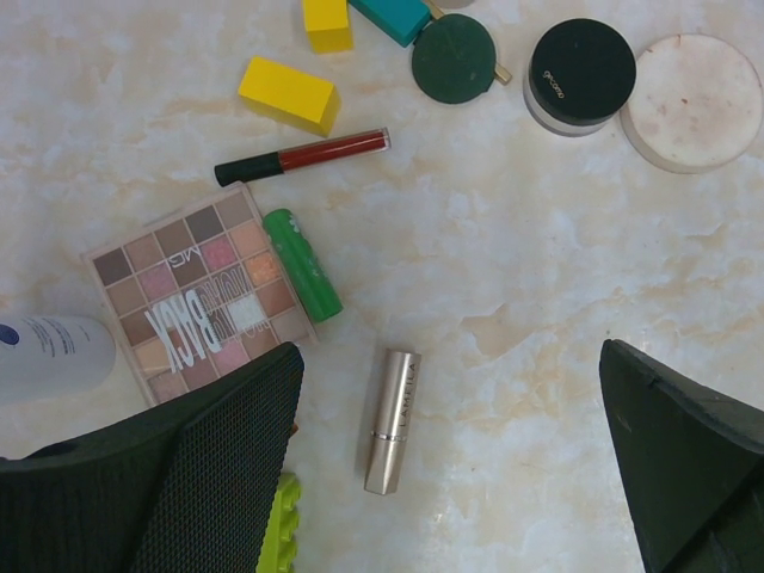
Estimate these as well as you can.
If this photo were flipped vertically, top to bottom, would the green disc at <454, 59> be on the right or left side of the black compact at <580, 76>?
A. left B. right
=> A
To increase the gap between the green disc at <454, 59> and the black compact by moving only the green disc at <454, 59>, do I sweep it left or right in the image?
A. left B. right
=> A
Suppose the beige disc at <692, 112> stays put and the gripper edges left from the camera's view. Does the gap between them shrink?
A. yes B. no
=> B
